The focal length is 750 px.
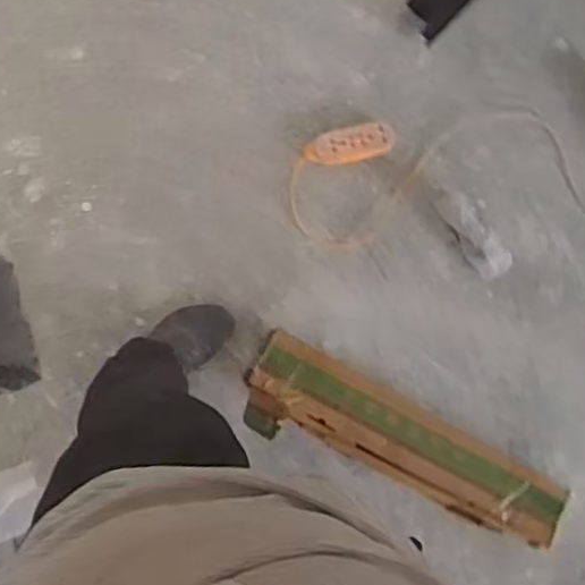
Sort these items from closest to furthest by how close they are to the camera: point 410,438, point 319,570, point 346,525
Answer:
point 319,570, point 346,525, point 410,438

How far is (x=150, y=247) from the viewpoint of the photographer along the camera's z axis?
144.6 cm

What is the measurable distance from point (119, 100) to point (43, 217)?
279 mm

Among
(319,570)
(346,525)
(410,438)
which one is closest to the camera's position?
(319,570)

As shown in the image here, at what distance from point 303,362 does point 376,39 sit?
25.95 inches

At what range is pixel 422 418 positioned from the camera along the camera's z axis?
1.419 metres

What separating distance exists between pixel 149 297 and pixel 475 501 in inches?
27.38

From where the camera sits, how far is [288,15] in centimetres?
145.5

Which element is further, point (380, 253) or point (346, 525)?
point (380, 253)

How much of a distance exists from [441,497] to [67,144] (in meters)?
0.963

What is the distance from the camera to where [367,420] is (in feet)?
4.748

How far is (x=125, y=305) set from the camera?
4.750 feet

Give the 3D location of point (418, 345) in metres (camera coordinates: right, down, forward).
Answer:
(0.238, 0.095, 1.518)

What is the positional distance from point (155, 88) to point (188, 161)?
165mm

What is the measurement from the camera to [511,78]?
1545 millimetres

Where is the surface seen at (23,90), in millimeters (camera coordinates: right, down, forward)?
(-533, -400, 1393)

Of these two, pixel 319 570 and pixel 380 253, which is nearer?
pixel 319 570

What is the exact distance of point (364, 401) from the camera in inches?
56.32

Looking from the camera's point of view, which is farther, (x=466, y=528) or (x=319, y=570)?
(x=466, y=528)

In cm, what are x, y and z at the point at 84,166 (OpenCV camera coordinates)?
(-41.2, -25.0, 142.6)

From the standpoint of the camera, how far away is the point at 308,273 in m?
1.478

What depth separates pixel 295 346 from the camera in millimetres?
1399

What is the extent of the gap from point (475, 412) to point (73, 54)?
1.061 meters
